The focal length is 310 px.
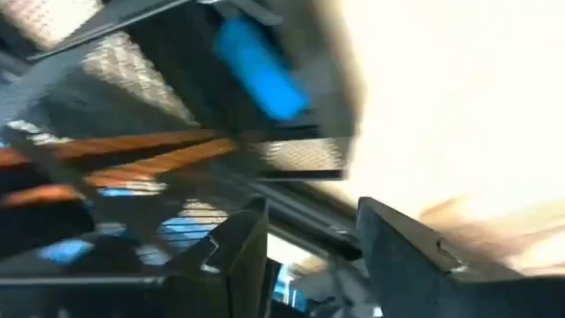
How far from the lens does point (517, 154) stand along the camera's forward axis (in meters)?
0.15

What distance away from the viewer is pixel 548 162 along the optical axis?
151mm

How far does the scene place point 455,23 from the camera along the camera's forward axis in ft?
0.38

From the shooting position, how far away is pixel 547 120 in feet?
0.44

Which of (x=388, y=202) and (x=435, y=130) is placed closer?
(x=435, y=130)

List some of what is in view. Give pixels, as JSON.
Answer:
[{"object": "blue eraser", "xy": [259, 69]}, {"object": "organizer", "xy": [124, 69]}]

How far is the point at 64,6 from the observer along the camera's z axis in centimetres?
17.2

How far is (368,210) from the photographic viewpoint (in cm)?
9.2

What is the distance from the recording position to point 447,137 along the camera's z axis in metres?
0.16

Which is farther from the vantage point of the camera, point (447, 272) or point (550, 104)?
point (550, 104)

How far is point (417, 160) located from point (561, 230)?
104 mm

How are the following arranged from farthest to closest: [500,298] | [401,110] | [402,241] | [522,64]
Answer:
[401,110] > [522,64] > [402,241] > [500,298]

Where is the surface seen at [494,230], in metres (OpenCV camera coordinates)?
(0.143, 0.049, 0.206)

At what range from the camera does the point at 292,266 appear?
1.195 feet

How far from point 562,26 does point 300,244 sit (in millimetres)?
227

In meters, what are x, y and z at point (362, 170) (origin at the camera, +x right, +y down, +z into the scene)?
(0.052, 0.007, 0.202)

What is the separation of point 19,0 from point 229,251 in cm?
20.9

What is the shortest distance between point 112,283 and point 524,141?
177mm
